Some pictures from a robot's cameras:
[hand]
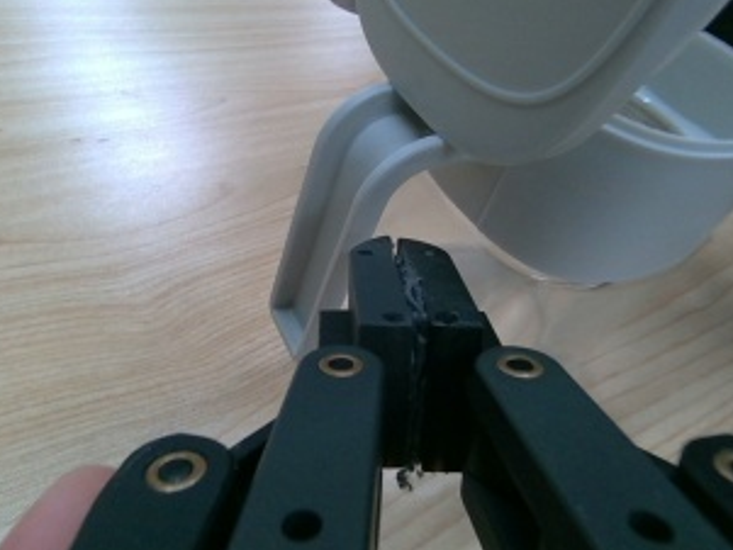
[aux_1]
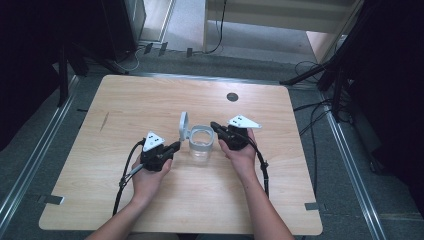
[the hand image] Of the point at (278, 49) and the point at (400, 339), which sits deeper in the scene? the point at (278, 49)
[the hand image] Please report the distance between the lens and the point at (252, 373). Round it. 0.16 metres
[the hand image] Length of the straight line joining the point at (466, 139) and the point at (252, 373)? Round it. 0.10 metres
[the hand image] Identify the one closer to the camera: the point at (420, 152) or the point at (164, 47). the point at (420, 152)
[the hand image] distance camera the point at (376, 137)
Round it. 0.12 metres
